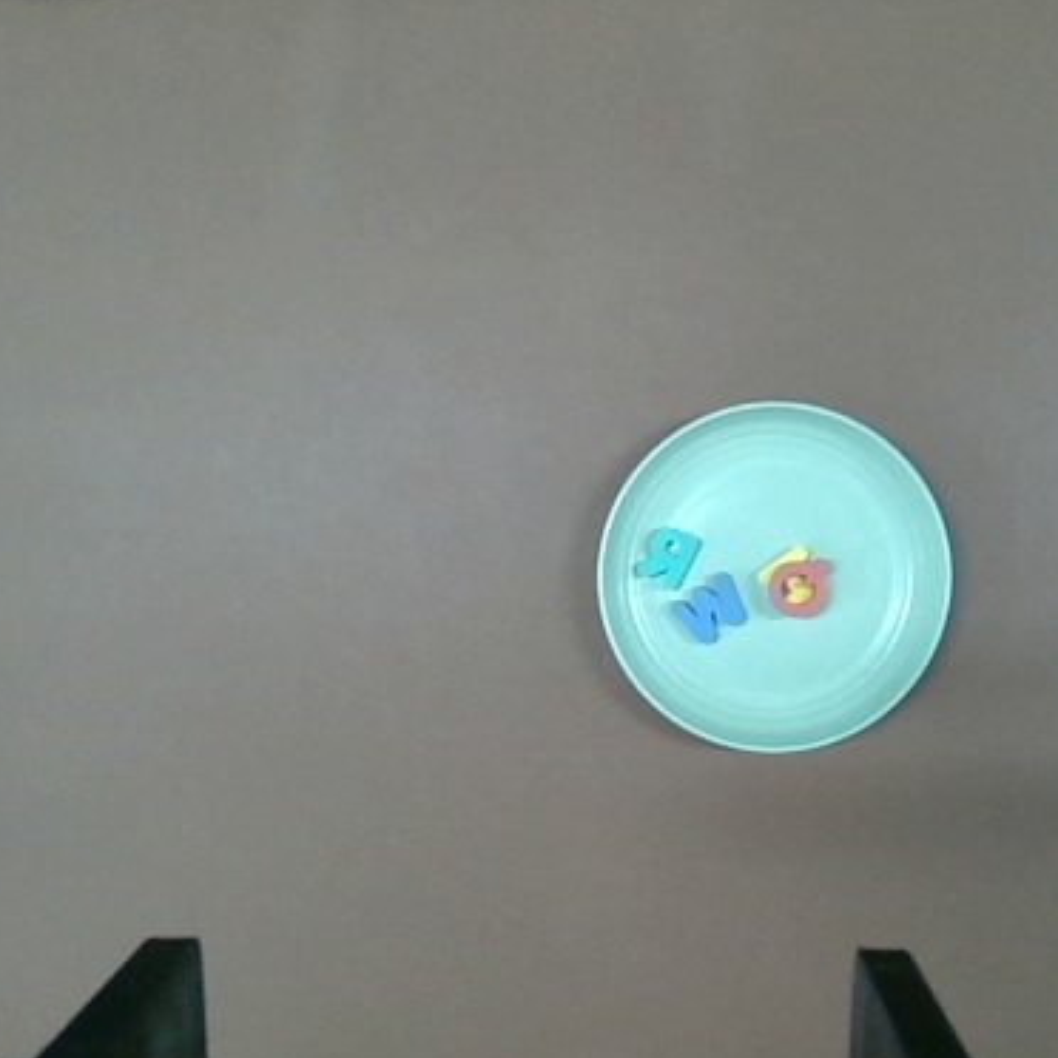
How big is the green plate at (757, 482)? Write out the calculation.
True size ≈ 20.1 cm
Opposite edges: (651, 702), (900, 453)
Size in pixels = √((900 - 651)² + (702 - 453)²) = 352 px
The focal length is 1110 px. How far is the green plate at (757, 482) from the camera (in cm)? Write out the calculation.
Distance from the camera = focal length × true size / size in pixels = 1110 × 20.1 / 352 = 63.4 cm
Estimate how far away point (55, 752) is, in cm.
68.1
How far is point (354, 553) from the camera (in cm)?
66.8
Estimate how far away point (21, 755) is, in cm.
68.3
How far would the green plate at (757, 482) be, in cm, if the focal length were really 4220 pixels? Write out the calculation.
Distance from the camera = focal length × true size / size in pixels = 4220 × 20.1 / 352 = 241.0 cm
